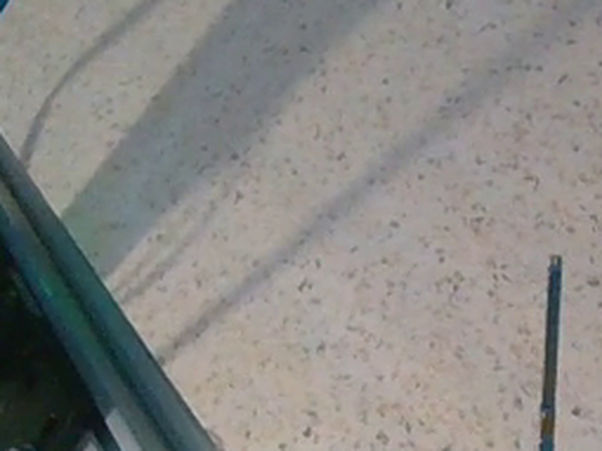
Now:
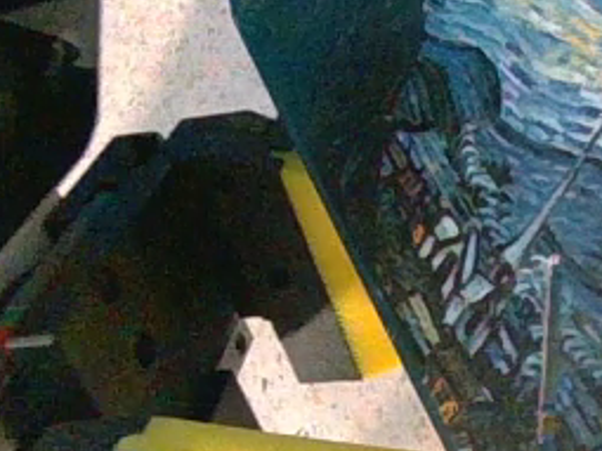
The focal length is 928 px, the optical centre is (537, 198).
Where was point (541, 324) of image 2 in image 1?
moved
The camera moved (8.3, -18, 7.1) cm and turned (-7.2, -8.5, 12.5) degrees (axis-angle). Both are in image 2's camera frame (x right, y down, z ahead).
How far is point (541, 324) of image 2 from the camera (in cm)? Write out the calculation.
Match in image 1: it moved, so can't triangulate
Depth by eye: about 10.8 cm
